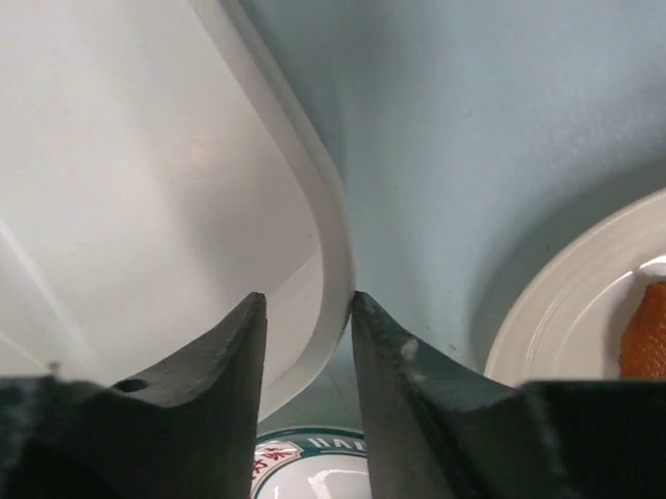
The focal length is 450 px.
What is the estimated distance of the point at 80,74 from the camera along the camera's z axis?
0.683ft

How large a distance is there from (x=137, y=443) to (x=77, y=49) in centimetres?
21.9

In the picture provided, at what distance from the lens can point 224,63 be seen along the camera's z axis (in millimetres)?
193

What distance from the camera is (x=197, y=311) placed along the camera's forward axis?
24.3 cm

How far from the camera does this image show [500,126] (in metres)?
0.182

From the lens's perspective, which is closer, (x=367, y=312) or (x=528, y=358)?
(x=367, y=312)

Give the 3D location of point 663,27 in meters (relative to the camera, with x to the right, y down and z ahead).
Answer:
(0.113, -0.076, 0.158)

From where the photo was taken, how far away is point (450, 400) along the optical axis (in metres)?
0.063

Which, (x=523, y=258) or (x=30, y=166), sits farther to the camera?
(x=30, y=166)

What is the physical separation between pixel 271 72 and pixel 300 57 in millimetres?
15

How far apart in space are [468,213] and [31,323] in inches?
10.29

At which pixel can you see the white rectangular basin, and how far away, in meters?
(293, 135), 0.192 meters

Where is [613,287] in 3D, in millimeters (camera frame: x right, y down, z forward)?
(106, 14, 175)

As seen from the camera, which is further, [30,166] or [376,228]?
[30,166]

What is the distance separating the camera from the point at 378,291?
0.713 ft

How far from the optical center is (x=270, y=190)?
20.8 centimetres

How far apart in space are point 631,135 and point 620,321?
71mm

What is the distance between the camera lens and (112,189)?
0.745 feet
